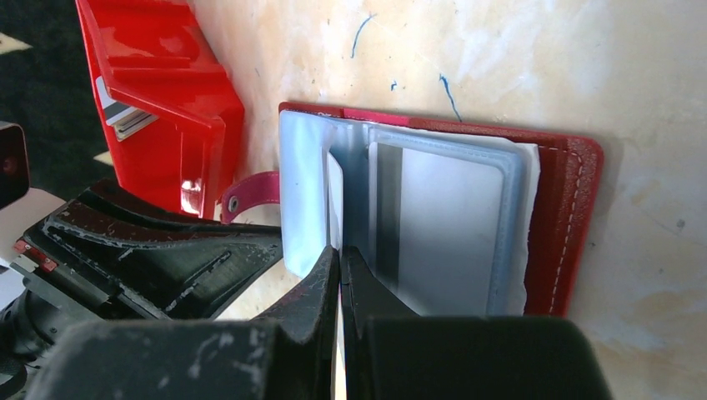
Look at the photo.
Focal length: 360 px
**From this vantage point, how far off is pixel [483, 189]? (in meters)**
0.105 m

**Pixel [654, 347] further away than pixel [211, 104]? Yes or no?**
no

**How far from the camera would you say pixel [329, 129] is? (in meters)**
0.158 m

**What is the depth value of pixel [268, 282]? (in meters)**
0.286 m

**Camera distance of pixel [561, 286]? (in meters)**
0.096 m

**Compute the norm of the vector from pixel [583, 17] to pixel [483, 189]. (in meters)**
0.047 m

